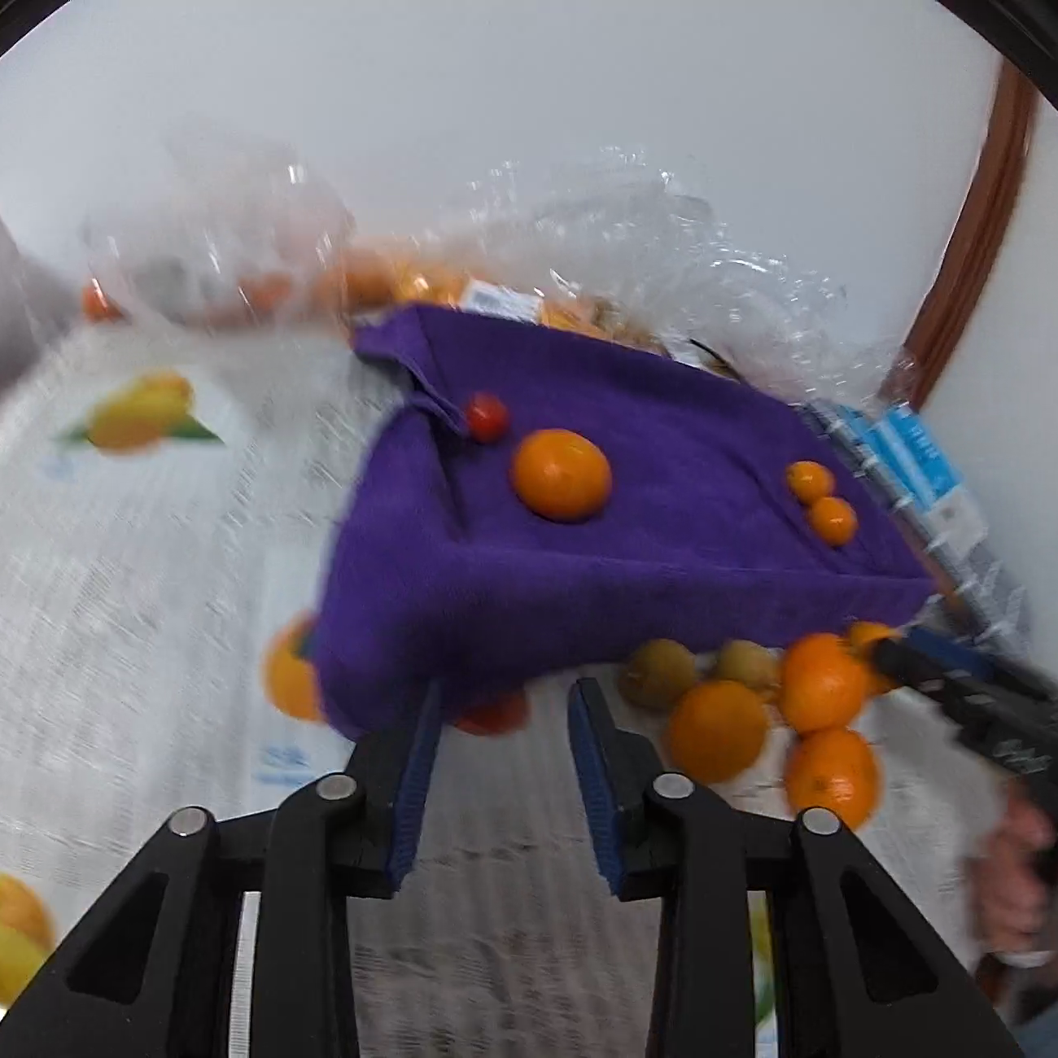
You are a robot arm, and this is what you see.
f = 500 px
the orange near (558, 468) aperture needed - 1.6 in
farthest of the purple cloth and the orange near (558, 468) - The orange
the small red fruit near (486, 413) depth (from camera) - 8.8 in
